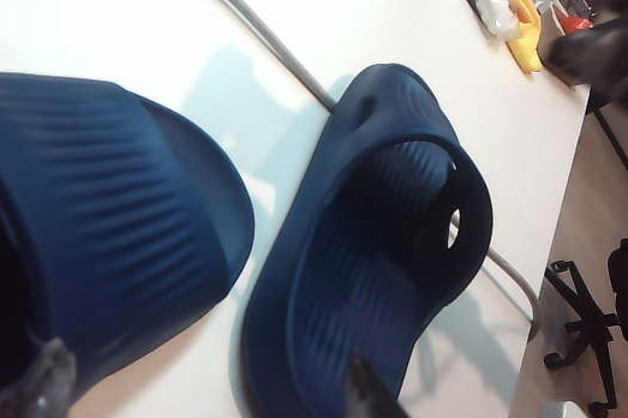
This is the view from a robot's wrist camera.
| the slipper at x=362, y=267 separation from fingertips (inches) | 8.6 |
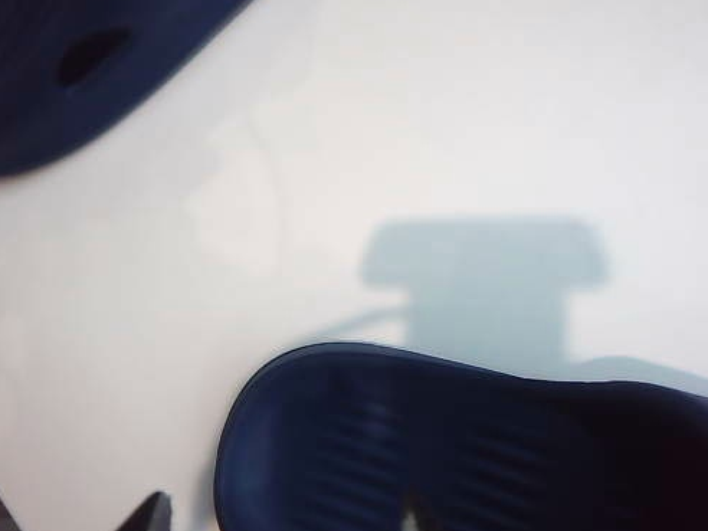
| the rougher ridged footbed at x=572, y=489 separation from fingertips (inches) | 5.3 |
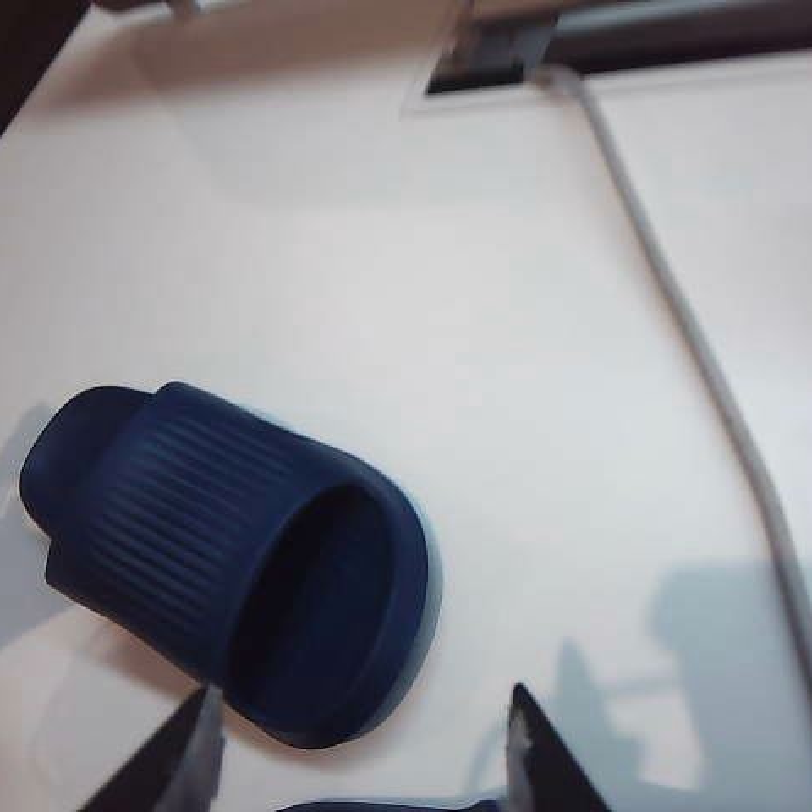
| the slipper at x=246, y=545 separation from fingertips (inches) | 8.1 |
